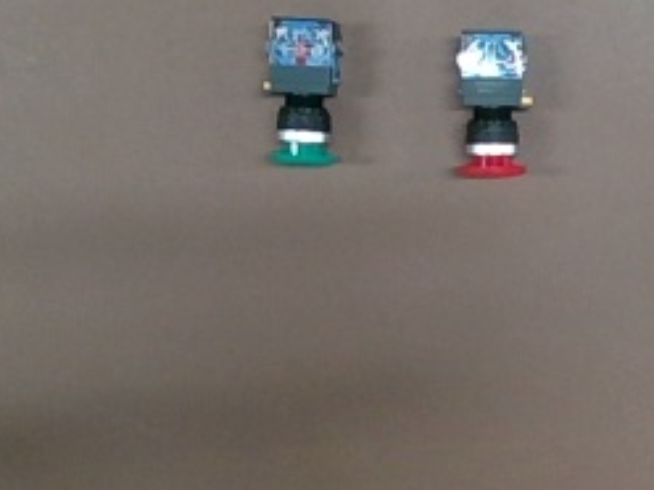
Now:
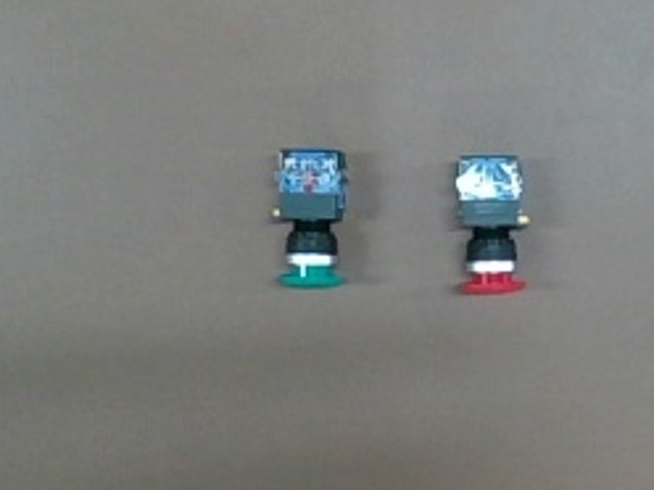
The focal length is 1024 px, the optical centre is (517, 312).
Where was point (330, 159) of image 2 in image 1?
[324, 29]
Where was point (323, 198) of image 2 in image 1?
[316, 72]
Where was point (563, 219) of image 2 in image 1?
[568, 101]
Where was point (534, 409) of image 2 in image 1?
[531, 299]
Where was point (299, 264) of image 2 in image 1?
[290, 141]
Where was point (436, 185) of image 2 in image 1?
[436, 61]
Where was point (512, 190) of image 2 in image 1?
[516, 69]
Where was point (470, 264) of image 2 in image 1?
[470, 146]
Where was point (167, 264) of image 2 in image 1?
[152, 137]
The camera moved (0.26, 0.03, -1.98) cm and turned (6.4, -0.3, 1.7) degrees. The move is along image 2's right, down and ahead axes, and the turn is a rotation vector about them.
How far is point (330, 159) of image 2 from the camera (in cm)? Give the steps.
Match in image 1: (324, 29)
Lens distortion: small
Corrected for the turn = (324, 29) rotated by (-6.4, 0.3, -1.7) degrees = (328, 155)
Parallax in y = 155 - 159 = -4 px, too small to triangulate
Estimated depth ≈ 57.9 cm
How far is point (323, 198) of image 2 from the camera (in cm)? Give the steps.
Match in image 1: (316, 72)
Lens distortion: small
Corrected for the turn = (316, 72) rotated by (-6.4, 0.3, -1.7) degrees = (320, 196)
Parallax in x = 320 - 323 = -3 px, too small to triangulate
Estimated depth ≈ 57.9 cm
